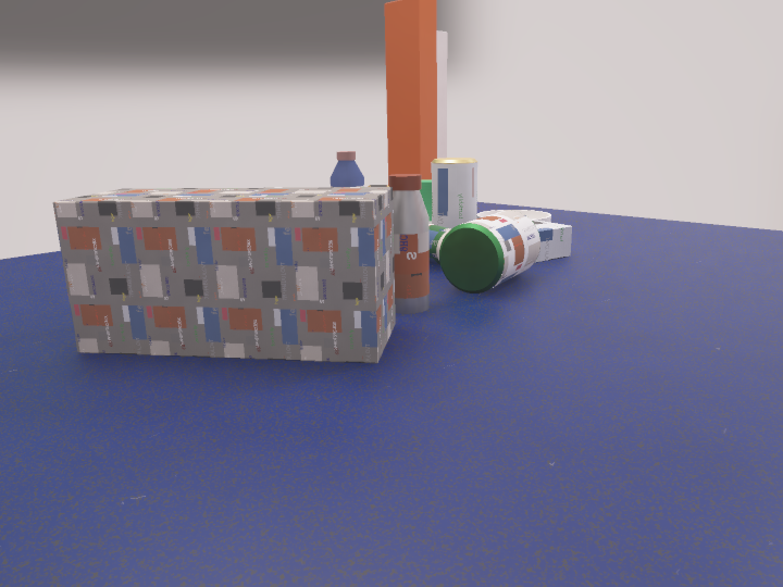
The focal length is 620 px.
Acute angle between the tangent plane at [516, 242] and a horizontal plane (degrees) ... 69
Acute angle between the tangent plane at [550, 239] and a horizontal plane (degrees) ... 90
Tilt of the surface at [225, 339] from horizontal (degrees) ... 90
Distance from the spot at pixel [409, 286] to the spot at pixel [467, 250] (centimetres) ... 9
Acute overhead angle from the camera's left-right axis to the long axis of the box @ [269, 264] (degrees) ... 8
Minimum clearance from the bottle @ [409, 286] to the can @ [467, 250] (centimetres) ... 5
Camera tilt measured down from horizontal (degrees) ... 15
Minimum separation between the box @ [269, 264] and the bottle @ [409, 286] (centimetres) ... 3
